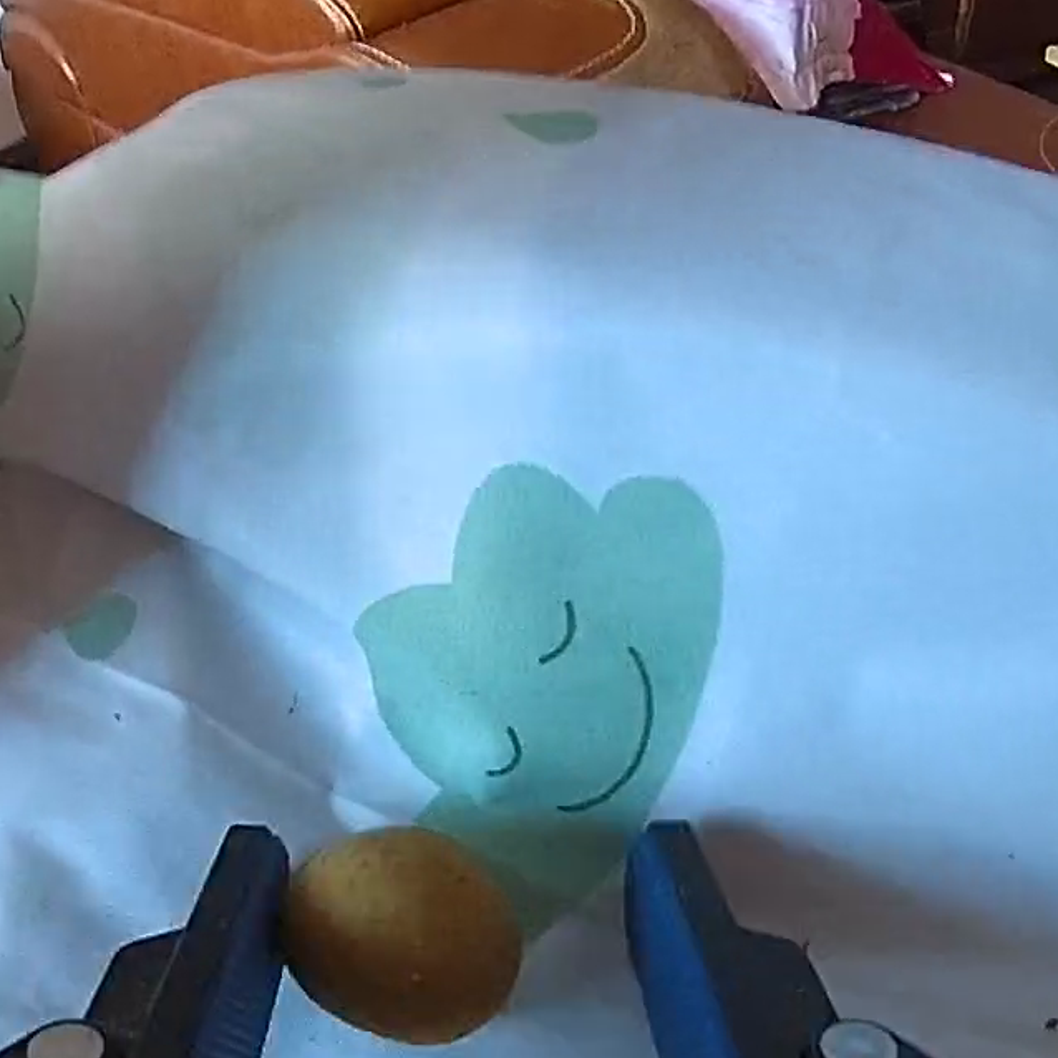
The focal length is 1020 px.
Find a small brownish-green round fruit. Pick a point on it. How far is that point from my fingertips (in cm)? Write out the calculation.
Where the fingertips would meet: pixel (457, 876), depth ≈ 12.9 cm
Small brownish-green round fruit: pixel (397, 931), depth ≈ 10.5 cm
Forward = object depth - fingertip depth = 10.5 - 12.9 = -2.4 cm
Right of the fingertips ≈ -0.7 cm
Down from the fingertips ≈ -0.1 cm
Total distance = √(forward² + right² + down²) = √((-2.4)² + (-0.7)² + (-0.1)²) = 2.5 cm
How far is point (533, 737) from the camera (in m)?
0.125
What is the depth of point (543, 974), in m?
0.119
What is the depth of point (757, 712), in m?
0.114
